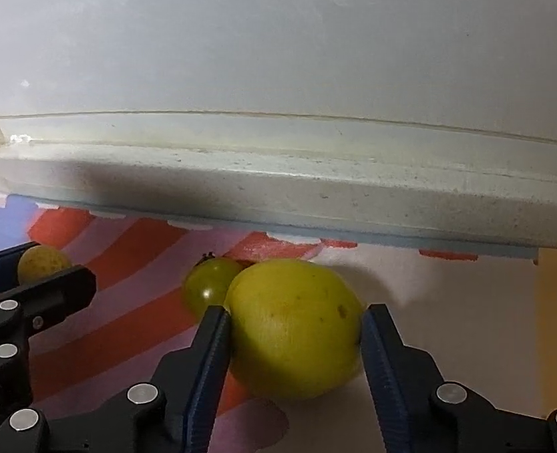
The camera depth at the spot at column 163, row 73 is 0.162 metres.
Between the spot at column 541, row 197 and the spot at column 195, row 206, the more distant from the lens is the spot at column 195, row 206.
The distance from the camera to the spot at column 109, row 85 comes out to 0.174 metres.
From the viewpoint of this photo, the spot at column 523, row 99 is 0.128 metres away.
